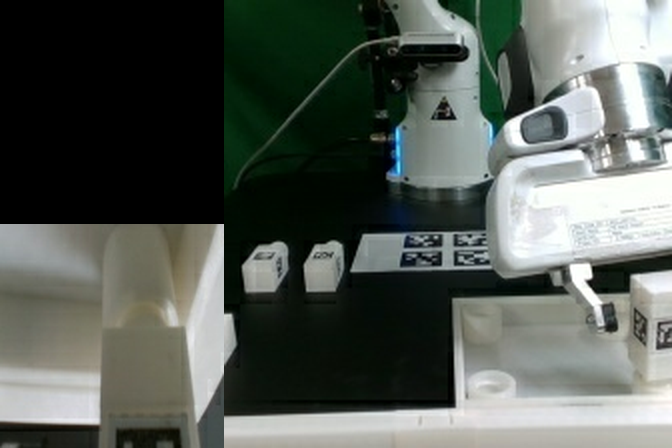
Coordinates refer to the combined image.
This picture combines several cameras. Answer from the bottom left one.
Query: Determine whether the surface at 68,280 is located at a distance greater than 20 centimetres from the camera.
Result: no
Query: Tell me the distance from the camera to the leg located at 148,340.
Result: approximately 9.2 centimetres
Query: Report the depth value at the surface at 204,425.
Result: approximately 21.3 centimetres
Query: How far is the surface at 73,272 beyond the surface at 116,391 as seen from the camera?
Result: approximately 5.3 centimetres
Query: The surface at 91,406 is how far from the leg located at 148,340?
Result: approximately 5.2 centimetres
Query: From this vantage point, how far off is the surface at 91,406?
Result: approximately 13.4 centimetres
Query: depth of the surface at 94,252
Result: approximately 12.5 centimetres
Query: Give the depth of the surface at 167,236 relative to the camera.
Result: approximately 12.2 centimetres
